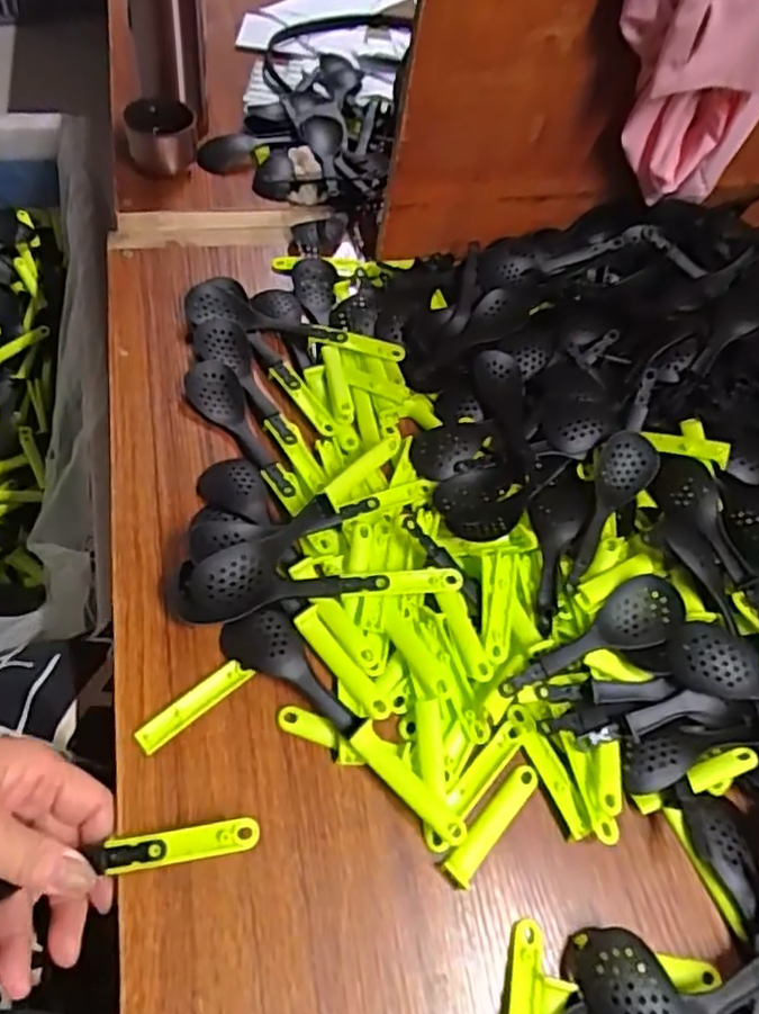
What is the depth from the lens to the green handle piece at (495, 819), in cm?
38.6
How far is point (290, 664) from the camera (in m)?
0.388
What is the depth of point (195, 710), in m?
0.396
